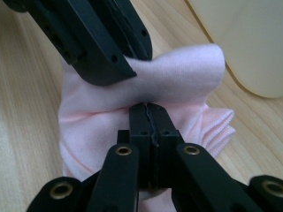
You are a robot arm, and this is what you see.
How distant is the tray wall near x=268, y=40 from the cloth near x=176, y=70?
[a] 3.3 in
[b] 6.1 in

a

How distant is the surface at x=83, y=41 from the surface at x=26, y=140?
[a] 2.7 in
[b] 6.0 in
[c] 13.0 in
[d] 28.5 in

a

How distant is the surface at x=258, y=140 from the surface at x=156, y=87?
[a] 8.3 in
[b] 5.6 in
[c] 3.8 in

c

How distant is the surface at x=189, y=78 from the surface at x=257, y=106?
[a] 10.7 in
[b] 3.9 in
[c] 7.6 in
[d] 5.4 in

b

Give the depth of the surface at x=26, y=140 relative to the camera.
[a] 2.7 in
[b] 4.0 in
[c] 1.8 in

b

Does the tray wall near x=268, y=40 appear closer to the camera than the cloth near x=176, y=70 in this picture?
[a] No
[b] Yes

a

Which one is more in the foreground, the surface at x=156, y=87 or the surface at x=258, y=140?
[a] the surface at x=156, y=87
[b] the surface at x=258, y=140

a

